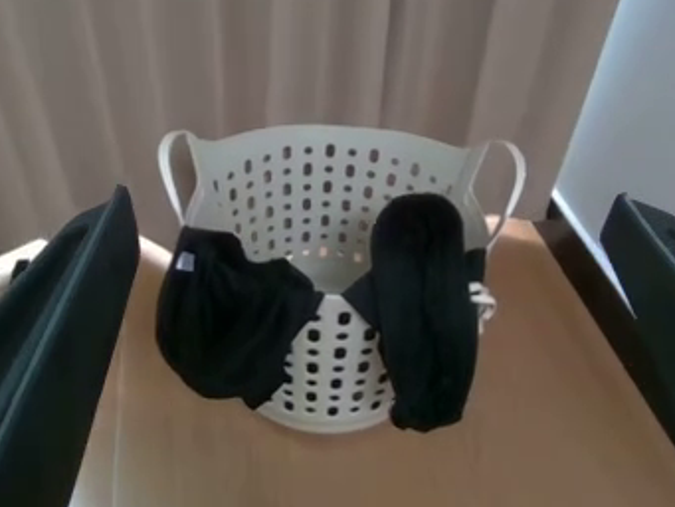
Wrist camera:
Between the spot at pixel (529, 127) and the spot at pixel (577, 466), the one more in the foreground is the spot at pixel (577, 466).
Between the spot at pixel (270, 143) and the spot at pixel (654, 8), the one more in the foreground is the spot at pixel (654, 8).
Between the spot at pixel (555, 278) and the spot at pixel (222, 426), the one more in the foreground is the spot at pixel (222, 426).
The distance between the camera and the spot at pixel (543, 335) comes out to 1017 mm.
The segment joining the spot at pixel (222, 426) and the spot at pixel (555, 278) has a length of 615 mm.
